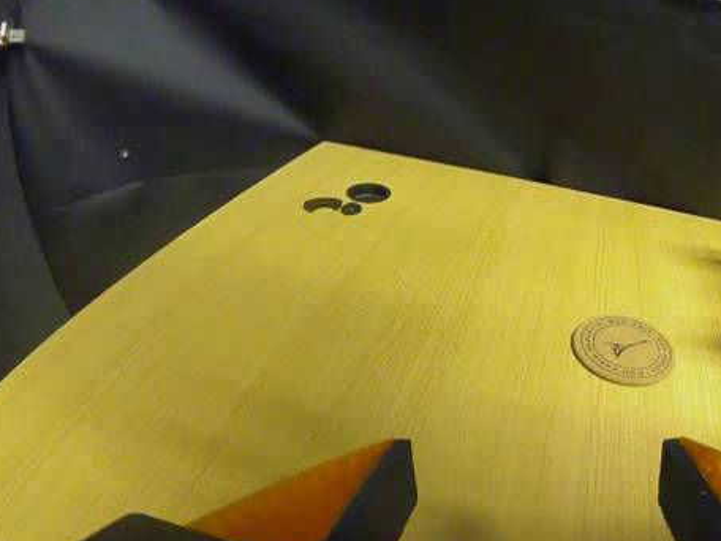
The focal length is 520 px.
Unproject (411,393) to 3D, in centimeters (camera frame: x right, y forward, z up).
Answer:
(3.1, 33.9, -9.5)

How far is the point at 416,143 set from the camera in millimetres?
635

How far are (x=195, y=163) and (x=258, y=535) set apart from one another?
0.657 m

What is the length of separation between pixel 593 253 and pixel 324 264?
0.906 ft

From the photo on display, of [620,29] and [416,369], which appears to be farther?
[620,29]

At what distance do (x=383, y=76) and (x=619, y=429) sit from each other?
51.2cm

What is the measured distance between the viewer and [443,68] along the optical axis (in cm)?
55.1

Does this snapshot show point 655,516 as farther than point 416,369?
No

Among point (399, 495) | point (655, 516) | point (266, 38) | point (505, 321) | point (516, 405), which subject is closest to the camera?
point (399, 495)

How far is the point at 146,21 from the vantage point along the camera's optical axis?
565 millimetres

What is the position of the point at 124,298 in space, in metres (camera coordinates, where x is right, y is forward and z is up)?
(-0.216, 0.420, -0.032)

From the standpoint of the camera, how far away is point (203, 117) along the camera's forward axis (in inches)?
25.59

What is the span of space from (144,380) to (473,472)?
23.7cm

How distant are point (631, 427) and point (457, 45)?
0.484m

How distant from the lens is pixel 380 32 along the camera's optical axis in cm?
54.3

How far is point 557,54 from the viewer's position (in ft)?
1.586

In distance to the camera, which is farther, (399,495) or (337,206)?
(337,206)

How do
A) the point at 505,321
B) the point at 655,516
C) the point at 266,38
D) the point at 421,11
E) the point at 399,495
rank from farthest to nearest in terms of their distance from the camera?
the point at 266,38, the point at 421,11, the point at 505,321, the point at 655,516, the point at 399,495

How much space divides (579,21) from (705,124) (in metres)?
0.212

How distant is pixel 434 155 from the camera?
64.2 cm

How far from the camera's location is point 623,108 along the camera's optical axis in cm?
50.0

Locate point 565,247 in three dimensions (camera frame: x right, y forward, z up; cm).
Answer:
(21.3, 49.7, 2.6)

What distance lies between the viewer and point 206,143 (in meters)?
0.671
